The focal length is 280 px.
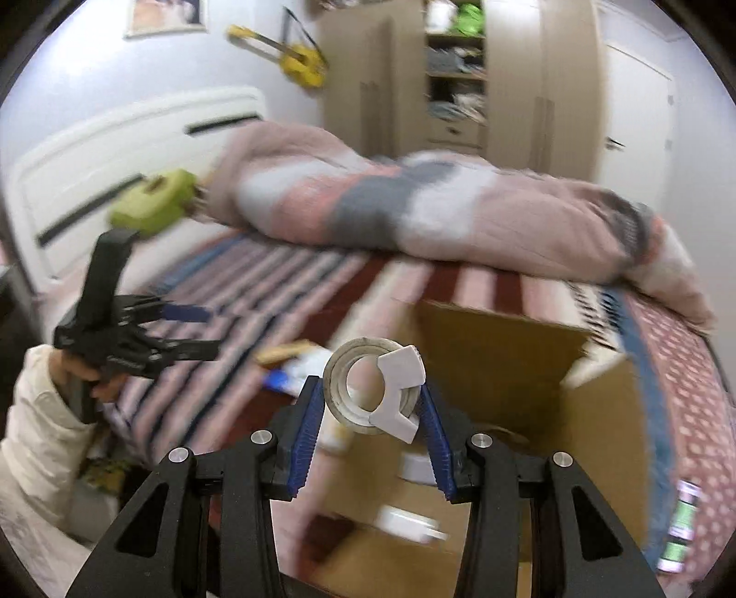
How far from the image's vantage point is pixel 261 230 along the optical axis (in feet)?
2.452

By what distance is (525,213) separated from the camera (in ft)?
1.718

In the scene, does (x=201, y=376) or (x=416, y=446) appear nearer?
(x=416, y=446)

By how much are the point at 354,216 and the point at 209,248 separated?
0.456 m

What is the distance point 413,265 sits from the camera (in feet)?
1.987

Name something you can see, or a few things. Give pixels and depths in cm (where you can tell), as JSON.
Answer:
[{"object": "white headboard", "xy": [115, 161]}, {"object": "white dispenser", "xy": [372, 391]}, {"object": "small can", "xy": [680, 528]}, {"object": "open cardboard box", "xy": [506, 359], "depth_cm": 20.9}]

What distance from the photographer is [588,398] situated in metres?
0.173

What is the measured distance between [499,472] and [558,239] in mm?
616

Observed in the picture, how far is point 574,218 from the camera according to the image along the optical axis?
0.484 meters

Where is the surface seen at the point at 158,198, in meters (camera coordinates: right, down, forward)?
(-0.637, -0.352, 0.632)

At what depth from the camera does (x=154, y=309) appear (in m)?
0.240

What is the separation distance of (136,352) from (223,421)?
187mm

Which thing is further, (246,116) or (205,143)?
(246,116)

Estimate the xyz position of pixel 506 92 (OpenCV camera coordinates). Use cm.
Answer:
(92.0, -147.4, 128.3)

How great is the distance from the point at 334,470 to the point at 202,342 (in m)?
0.192

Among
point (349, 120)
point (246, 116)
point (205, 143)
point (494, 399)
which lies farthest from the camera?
point (349, 120)

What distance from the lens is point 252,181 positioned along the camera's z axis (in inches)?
27.43

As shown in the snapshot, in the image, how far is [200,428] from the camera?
1.024 feet
